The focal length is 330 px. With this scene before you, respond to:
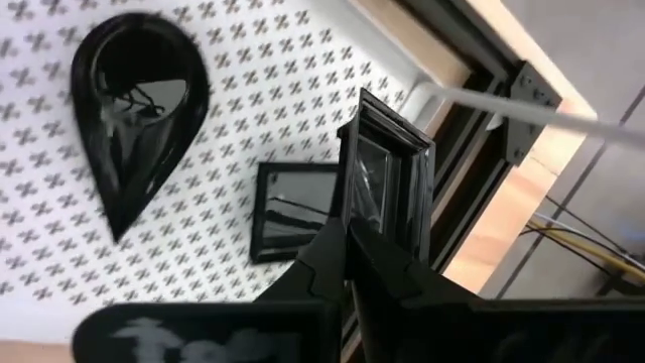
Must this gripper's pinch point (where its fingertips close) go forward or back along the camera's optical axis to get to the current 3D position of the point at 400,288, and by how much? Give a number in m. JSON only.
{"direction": "back", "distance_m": 0.047}

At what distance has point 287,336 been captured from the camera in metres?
0.04

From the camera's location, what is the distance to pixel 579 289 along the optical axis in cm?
276.3

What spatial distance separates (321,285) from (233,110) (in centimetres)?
13.1

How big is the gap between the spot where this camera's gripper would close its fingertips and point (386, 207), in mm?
40

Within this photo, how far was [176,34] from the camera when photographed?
138 mm

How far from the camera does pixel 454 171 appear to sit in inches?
9.34

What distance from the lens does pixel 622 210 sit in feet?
7.10

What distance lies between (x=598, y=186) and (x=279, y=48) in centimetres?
243.2

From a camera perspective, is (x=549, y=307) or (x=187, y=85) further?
(x=187, y=85)

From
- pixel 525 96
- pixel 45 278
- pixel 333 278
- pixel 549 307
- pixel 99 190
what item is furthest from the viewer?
pixel 525 96

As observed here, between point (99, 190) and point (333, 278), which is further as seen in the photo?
point (99, 190)

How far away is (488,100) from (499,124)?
7.7 cm

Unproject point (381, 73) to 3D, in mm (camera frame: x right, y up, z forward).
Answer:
(37, 65, 198)

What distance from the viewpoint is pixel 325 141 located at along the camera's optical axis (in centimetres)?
20.2

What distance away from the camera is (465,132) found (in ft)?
0.74

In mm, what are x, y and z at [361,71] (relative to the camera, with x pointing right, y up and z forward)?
(24, 64, 192)

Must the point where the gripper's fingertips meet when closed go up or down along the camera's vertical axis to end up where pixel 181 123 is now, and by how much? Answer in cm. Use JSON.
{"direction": "up", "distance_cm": 4.4}

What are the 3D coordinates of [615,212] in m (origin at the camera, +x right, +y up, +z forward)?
(1.928, -0.211, 2.129)

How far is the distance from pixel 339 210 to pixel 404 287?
48mm

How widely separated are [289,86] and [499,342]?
0.16 m

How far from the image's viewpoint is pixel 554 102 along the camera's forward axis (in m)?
0.24

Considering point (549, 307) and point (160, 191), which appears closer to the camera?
point (549, 307)

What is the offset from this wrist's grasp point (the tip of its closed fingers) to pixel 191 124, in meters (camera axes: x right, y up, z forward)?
(-0.069, 0.044, 0.041)

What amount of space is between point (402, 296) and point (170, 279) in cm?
17.5

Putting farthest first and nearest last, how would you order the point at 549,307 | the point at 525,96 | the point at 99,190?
the point at 525,96 → the point at 99,190 → the point at 549,307

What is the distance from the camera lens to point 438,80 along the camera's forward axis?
0.22 metres
